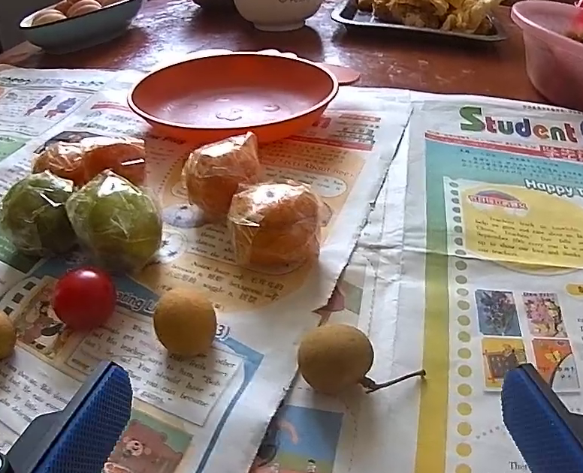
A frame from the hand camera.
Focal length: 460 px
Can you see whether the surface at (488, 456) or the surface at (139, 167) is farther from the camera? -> the surface at (139, 167)
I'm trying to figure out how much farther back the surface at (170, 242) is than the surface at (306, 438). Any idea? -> 80 mm
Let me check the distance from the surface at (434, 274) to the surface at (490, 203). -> 71 mm
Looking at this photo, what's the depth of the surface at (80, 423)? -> 84 mm
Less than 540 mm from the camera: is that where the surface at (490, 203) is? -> yep
